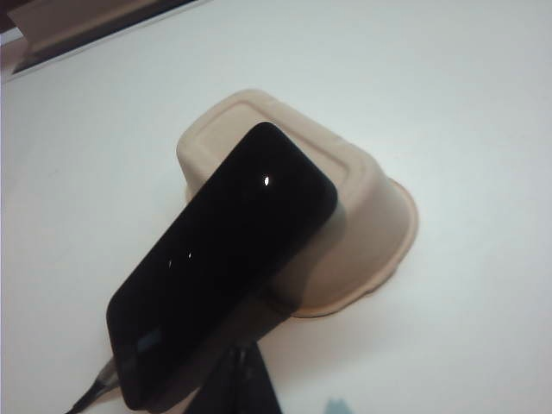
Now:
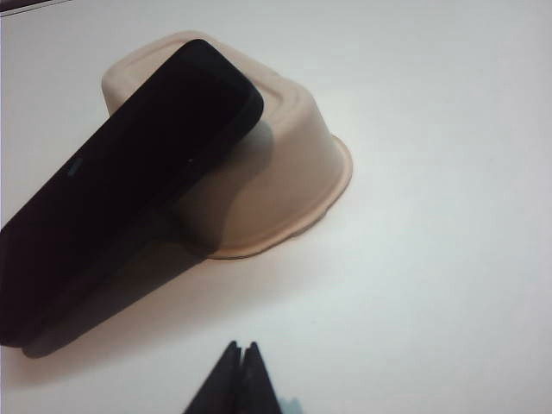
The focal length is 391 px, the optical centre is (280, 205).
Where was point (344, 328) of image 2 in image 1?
[427, 388]
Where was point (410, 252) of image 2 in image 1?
[483, 309]
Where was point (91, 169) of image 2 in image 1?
[187, 250]
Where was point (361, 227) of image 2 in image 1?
[433, 282]
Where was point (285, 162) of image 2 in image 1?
[357, 231]
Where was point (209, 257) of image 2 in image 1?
[291, 315]
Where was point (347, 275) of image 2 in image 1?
[424, 334]
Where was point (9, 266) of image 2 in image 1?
[127, 336]
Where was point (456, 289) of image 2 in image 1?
[532, 348]
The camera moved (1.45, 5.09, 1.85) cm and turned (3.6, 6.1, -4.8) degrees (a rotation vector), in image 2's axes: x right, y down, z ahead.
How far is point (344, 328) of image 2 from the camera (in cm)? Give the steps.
Same point in image 1: (427, 388)
Lens distortion: small
Without the rotation = (427, 388) rotated by (-3.6, -6.1, 4.8) degrees = (369, 423)
Parallax in y = 423 − 328 = 95 px
Pixels from centre = 423 − 205 = 218 px
Depth = (focal length × move down − pixels from centre × move ahead) / parallax = (391 × 5.09 − 218 × 1.85) / 95 = (1990.19 − 403.3) / 95 = 1586.89 / 95 = 16.7 cm
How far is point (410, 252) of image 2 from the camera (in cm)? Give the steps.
Same point in image 1: (483, 309)
Lens distortion: small
Without the rotation = (483, 309) rotated by (-3.6, -6.1, 4.8) degrees = (426, 345)
Parallax in y = 345 − 252 = 93 px
Pixels from centre = 345 − 205 = 140 px
Depth = (focal length × move down − pixels from centre × move ahead) / parallax = (391 × 5.09 − 140 × 1.85) / 93 = (1990.19 − 259) / 93 = 1731.19 / 93 = 18.6 cm
